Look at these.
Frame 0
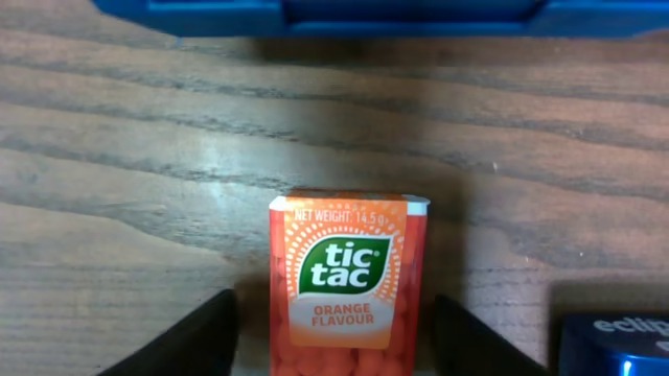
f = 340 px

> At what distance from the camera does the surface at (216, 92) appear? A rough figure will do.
approx. 10 centimeters
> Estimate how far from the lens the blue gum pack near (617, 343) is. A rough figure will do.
approx. 8 centimeters
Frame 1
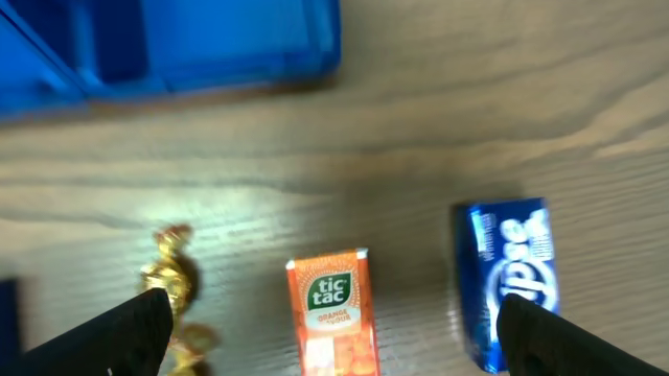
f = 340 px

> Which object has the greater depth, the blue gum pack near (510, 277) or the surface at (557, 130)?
the surface at (557, 130)
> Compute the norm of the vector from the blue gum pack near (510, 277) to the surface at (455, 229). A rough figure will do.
approx. 3 centimeters
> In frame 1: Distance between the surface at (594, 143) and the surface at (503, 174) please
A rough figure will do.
approx. 6 centimeters
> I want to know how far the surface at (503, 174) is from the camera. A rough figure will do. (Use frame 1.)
approx. 18 centimeters
